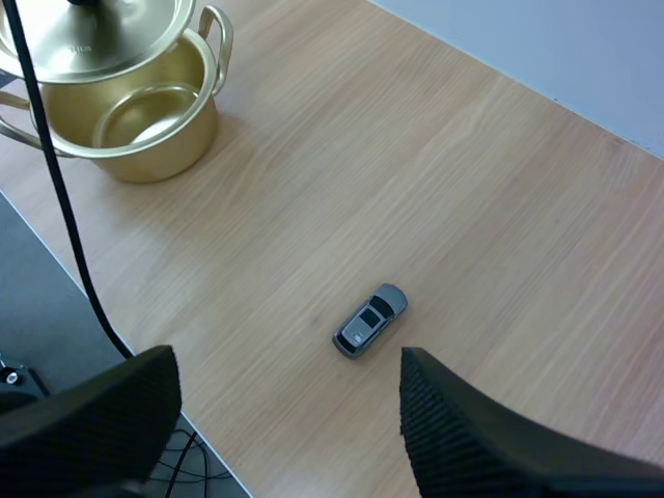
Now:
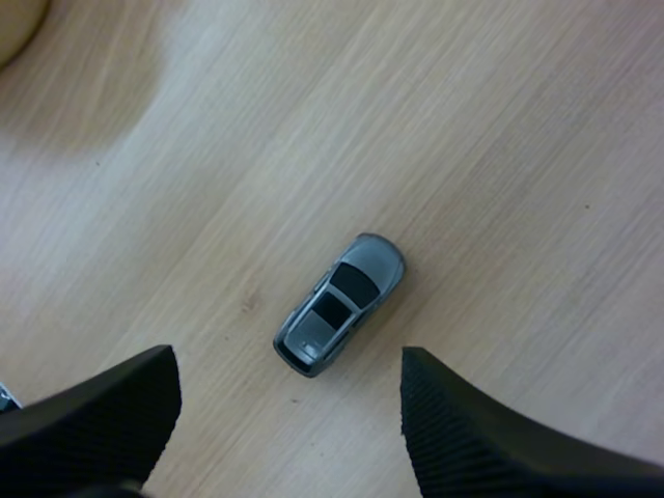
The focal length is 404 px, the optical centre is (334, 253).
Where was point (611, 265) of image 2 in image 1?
[510, 310]
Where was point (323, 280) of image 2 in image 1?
[364, 304]
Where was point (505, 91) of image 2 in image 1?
[457, 223]
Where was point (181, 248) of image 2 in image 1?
[275, 286]
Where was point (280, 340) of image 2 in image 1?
[339, 333]
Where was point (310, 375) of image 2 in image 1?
[353, 356]
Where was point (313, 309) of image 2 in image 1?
[360, 316]
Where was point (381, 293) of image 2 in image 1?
[394, 313]
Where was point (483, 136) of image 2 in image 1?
[447, 243]
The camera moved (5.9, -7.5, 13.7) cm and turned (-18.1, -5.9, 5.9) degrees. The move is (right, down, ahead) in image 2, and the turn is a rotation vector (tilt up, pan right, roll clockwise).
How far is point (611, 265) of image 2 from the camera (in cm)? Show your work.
Match in image 1: (510, 310)
Lens distortion: small
Without the rotation = (510, 310) rotated by (18.1, 5.9, -5.9) degrees = (563, 159)
Disparity in y = 159 - 265 = -106 px
Pixels from centre = 159 - 253 = -94 px
Depth = (focal length · move down - pixels from centre · move ahead) / disparity = (404 · (-7.5) - (-94) · 13.7) / (-106) = (-3030 - (-1287.8)) / (-106) = -1742.2 / (-106) = 16.4 cm
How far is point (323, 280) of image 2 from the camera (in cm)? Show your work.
Match in image 1: (364, 304)
Lens distortion: small
Without the rotation = (364, 304) rotated by (18.1, 5.9, -5.9) degrees = (406, 169)
Disparity in y = 169 - 280 = -111 px
Pixels from centre = 169 - 253 = -84 px
Depth = (focal length · move down - pixels from centre · move ahead) / disparity = (404 · (-7.5) - (-84) · 13.7) / (-111) = (-3030 - (-1150.8)) / (-111) = -1879.2 / (-111) = 16.9 cm
